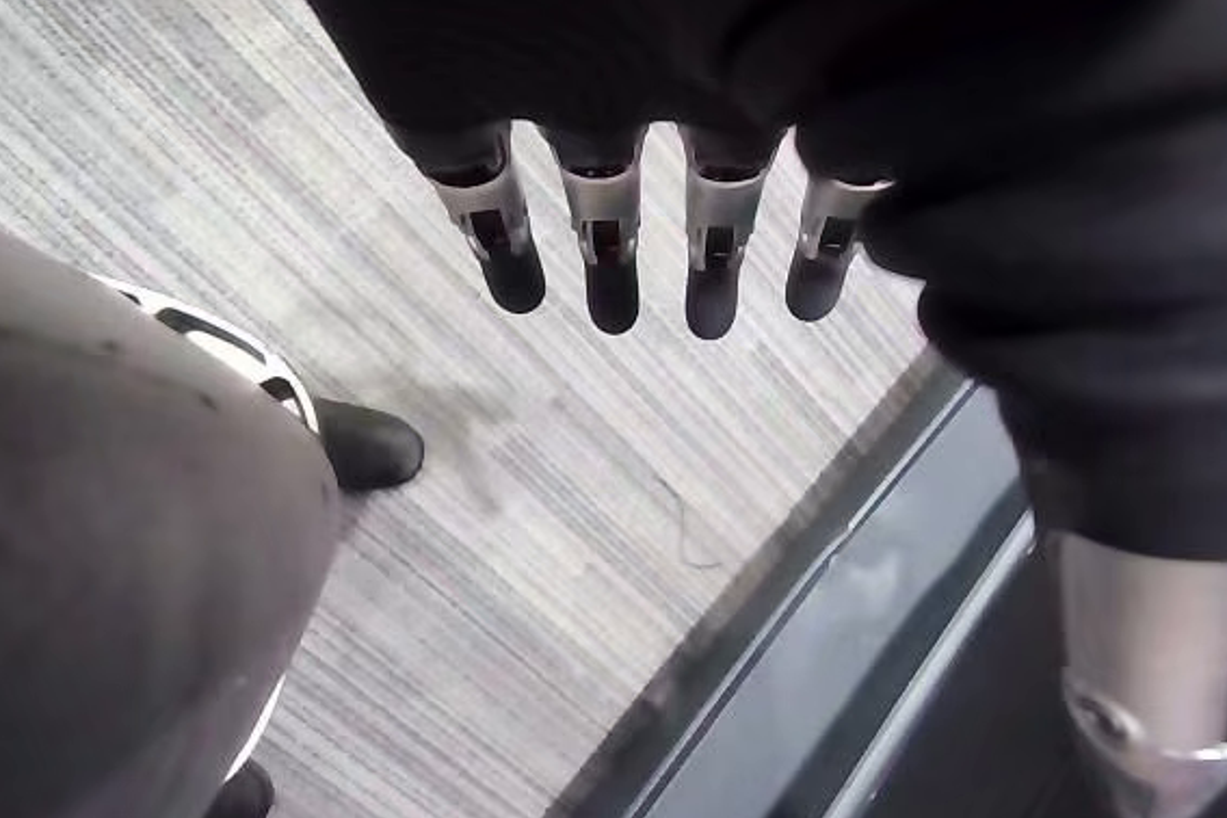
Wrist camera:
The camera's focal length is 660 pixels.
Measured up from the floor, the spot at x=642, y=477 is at 0.0 centimetres.
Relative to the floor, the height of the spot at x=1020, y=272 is 55.6 centimetres.
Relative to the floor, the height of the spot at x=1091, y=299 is 55.9 centimetres.
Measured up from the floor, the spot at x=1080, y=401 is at 55.5 centimetres.
